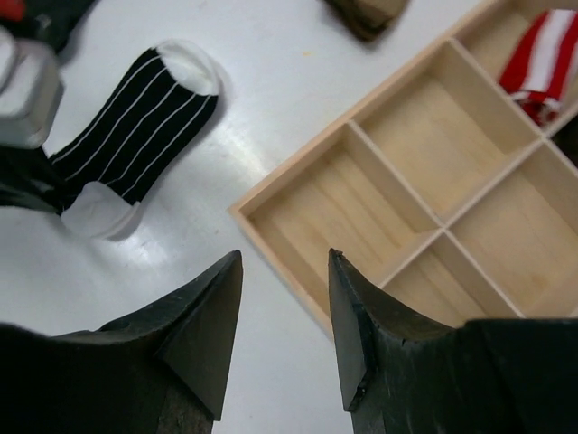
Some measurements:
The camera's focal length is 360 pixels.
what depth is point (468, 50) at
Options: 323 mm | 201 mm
323 mm
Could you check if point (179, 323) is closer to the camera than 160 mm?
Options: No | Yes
Yes
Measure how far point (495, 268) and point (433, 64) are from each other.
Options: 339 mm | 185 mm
185 mm
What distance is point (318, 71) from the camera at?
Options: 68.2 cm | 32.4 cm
32.4 cm
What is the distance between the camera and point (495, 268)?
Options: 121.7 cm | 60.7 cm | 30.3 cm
30.3 cm
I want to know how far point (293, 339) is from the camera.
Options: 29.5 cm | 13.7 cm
29.5 cm
